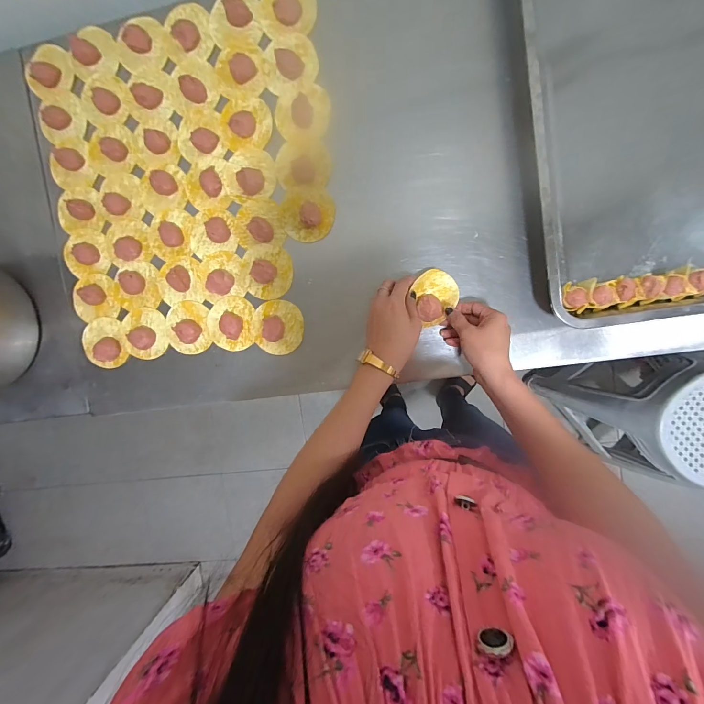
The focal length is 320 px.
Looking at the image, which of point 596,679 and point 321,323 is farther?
point 321,323

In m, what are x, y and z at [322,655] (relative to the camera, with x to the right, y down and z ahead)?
(-0.014, 0.147, 0.157)

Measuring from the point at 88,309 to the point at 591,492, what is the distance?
0.720 meters

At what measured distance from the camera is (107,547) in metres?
1.499

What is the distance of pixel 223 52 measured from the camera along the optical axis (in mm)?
471

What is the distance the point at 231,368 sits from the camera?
519mm

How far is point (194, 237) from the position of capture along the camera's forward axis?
1.651ft

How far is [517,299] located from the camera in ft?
1.517

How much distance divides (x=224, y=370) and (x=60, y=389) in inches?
12.49

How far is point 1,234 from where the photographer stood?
1.735ft

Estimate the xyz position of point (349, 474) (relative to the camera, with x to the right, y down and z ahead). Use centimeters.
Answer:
(-0.3, 13.1, 34.8)

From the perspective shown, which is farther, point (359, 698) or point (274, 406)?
point (274, 406)

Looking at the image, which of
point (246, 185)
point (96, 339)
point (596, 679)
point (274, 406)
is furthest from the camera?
point (274, 406)

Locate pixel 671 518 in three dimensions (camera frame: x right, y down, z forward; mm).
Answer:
(1278, 667, 1301)

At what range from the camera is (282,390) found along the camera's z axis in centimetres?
51.6

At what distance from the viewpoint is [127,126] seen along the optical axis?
497mm

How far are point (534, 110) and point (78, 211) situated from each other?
65.5cm

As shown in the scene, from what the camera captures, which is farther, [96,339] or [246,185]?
[96,339]

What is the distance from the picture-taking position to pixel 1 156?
1.731 ft

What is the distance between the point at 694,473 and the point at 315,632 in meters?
0.965

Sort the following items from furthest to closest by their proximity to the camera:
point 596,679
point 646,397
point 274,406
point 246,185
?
point 274,406 > point 646,397 > point 246,185 > point 596,679

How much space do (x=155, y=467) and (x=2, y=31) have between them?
1439 millimetres

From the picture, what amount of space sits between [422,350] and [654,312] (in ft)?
0.918
